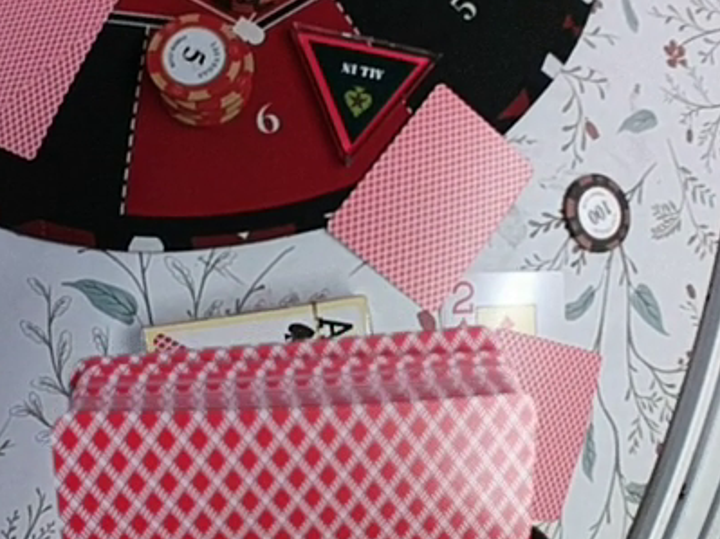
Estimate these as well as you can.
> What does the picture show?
A stack of red-and-white patterned playing cards is close to the camera, above a floral-patterned surface with more cards, poker chips, a triangular "ALL IN" marker and part of a round red and black mat.
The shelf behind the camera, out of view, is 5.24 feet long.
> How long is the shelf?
5.24 feet
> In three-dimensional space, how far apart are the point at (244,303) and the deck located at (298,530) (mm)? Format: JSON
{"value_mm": 194}
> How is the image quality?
The image is fairly bright but soft, with some blur and a washed-out glare on the face-up card.
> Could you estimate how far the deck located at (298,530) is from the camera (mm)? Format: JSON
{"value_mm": 70}
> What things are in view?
Playing cards, poker chips, a triangular marker, a card box, a round mat and a floral surface.
